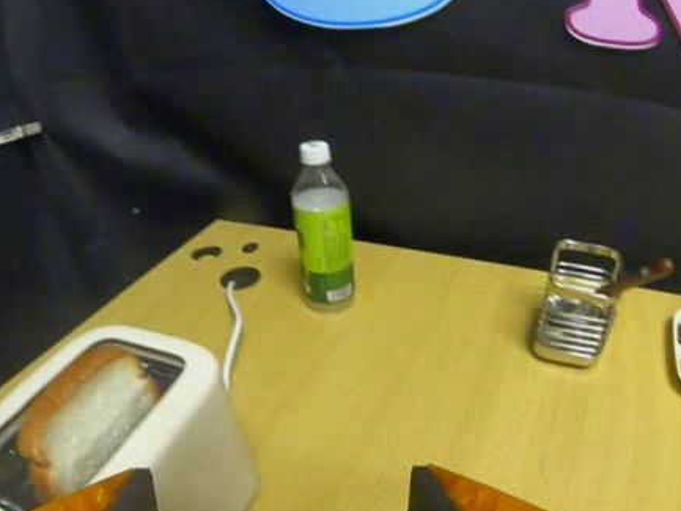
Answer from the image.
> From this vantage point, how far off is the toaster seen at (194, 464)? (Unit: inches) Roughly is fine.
~10 in
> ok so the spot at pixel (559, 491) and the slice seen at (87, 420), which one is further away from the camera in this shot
the spot at pixel (559, 491)
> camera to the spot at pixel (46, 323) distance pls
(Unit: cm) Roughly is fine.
~89 cm
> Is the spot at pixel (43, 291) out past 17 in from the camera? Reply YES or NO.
YES
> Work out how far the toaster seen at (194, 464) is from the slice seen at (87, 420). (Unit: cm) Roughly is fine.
~7 cm
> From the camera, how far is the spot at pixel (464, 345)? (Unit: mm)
~529 mm
